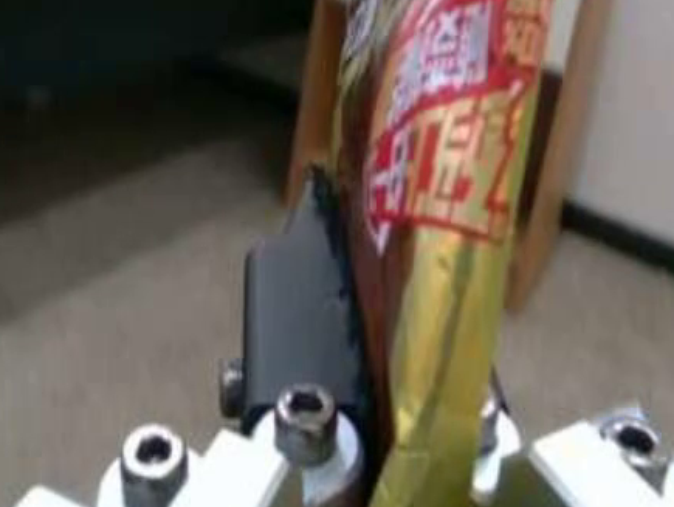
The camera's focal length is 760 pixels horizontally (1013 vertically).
Q1. Find the distance between the point at (622, 312) and the camera.
A1. About 51 in.

Q2. The point at (588, 123) to the point at (673, 354), how far?
A2. About 14 in.

Q3. The point at (47, 461) — depth?
A3. About 27 in.

Q4. What's the distance from my viewpoint to the point at (13, 462)?
A4. About 27 in.

Q5. How much further from the lens than the point at (87, 272) is the point at (588, 123)?
A5. About 17 in.

Q6. depth of the point at (547, 185)
A6. About 44 in.

